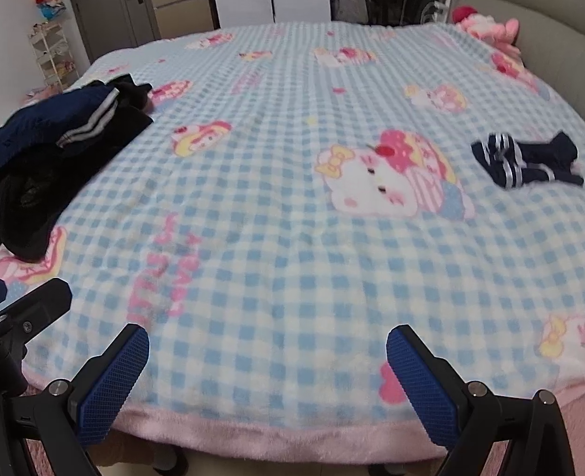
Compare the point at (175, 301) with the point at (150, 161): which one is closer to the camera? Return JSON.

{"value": "point at (175, 301)"}

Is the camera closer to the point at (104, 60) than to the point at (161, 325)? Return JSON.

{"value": false}

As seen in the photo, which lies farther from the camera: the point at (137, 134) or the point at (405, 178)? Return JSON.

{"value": "point at (137, 134)"}

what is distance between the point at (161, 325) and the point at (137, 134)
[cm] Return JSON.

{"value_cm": 42.0}

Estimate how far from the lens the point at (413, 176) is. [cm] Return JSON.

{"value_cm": 36.3}

